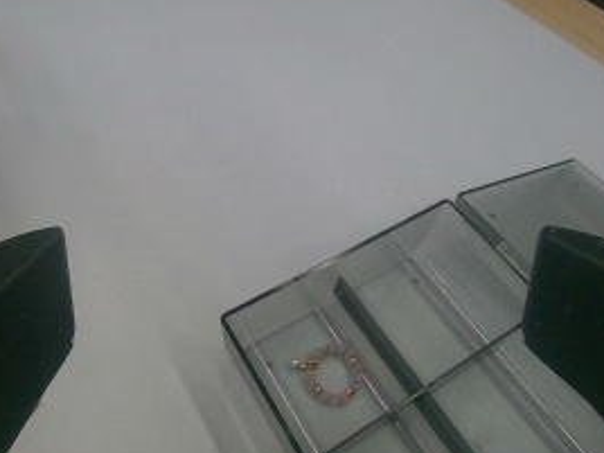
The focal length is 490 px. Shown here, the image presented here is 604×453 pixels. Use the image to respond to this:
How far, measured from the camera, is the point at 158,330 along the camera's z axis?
0.764 ft

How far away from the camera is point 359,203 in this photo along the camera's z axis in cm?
29.0

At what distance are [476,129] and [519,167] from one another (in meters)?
0.04

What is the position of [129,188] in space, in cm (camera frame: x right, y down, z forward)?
(-10.1, -2.3, 27.7)

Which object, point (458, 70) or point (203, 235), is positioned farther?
point (458, 70)

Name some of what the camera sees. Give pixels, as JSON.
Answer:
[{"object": "clear plastic box", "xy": [445, 282]}, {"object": "small beaded bracelet", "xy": [327, 377]}]

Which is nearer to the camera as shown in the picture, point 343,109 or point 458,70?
point 343,109

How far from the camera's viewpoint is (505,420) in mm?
228

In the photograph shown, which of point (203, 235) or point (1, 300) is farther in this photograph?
point (203, 235)

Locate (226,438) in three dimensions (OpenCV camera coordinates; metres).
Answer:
(-0.033, 0.092, 0.211)

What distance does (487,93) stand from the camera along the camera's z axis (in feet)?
1.18

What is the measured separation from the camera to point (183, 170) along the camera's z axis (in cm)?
29.0

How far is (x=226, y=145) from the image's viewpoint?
0.30m

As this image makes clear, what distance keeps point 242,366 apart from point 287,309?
3.8cm

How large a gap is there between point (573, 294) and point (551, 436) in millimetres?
172

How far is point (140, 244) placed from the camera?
0.26m

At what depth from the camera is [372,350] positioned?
238 mm

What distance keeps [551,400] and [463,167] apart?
0.14 meters
